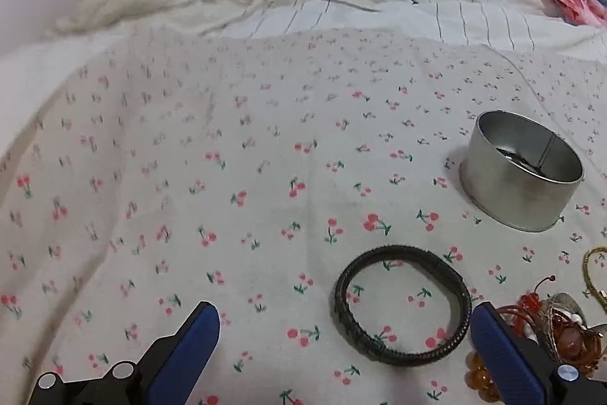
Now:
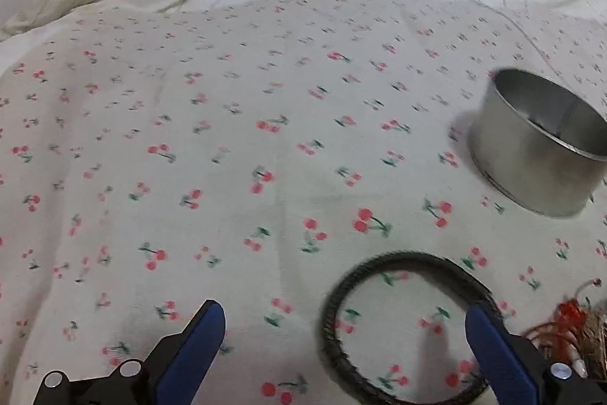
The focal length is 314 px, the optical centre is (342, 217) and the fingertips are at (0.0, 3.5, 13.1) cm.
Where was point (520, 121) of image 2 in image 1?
[495, 154]
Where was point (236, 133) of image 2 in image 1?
[276, 151]
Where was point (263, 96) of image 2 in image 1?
[298, 123]
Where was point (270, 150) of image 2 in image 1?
[303, 166]
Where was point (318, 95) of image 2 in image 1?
[342, 126]
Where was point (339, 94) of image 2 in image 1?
[359, 126]
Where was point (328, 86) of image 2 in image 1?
[350, 119]
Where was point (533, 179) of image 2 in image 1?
[506, 201]
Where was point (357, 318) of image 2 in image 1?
[361, 291]
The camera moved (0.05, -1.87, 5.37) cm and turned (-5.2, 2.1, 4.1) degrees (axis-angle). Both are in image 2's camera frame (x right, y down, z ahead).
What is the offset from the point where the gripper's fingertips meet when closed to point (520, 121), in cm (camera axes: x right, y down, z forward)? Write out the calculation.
Same point in image 1: (495, 154)
Lens distortion: too large to triangulate
Depth ≈ 14.0 cm
Right of the camera ≈ 9.4 cm
Down from the camera ≈ -5.0 cm
Offset = (right, down, depth) - fingertips = (9.4, -5.0, 14.0) - (0.0, 3.5, 13.1) = (9.4, -8.5, 0.9) cm
Is that point where the fingertips would close? no
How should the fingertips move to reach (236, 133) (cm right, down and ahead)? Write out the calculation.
Same point in image 1: (276, 151)
Lens distortion: too large to triangulate
Depth ≈ 18.7 cm
Right of the camera ≈ -6.8 cm
Down from the camera ≈ -5.3 cm
Offset = (right, down, depth) - fingertips = (-6.8, -5.3, 18.7) - (0.0, 3.5, 13.1) = (-6.8, -8.8, 5.6) cm
Is that point where the fingertips would close? no
